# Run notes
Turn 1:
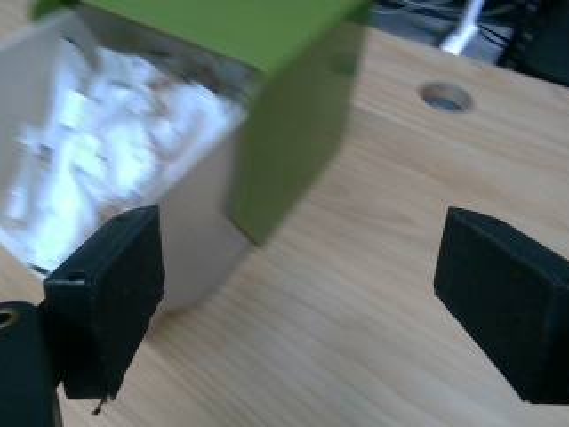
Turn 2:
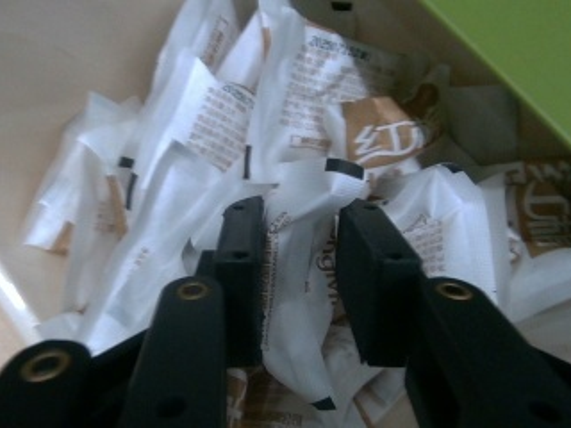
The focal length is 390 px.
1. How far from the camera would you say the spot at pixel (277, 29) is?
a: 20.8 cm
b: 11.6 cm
b
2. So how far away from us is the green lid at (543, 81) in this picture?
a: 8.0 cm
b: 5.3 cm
a
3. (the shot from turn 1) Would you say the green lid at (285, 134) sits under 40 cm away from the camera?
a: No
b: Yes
b
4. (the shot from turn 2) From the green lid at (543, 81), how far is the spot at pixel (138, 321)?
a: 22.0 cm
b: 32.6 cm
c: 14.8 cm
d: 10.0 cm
d
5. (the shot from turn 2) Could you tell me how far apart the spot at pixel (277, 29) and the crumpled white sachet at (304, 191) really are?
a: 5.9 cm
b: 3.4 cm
a
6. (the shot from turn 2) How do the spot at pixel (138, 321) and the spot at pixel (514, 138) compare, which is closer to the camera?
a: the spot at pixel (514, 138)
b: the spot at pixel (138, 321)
b
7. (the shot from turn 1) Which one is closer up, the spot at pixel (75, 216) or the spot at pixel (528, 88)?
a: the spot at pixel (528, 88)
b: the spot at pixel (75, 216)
b
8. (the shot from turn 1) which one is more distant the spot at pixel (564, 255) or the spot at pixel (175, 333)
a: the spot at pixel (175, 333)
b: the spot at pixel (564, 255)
b
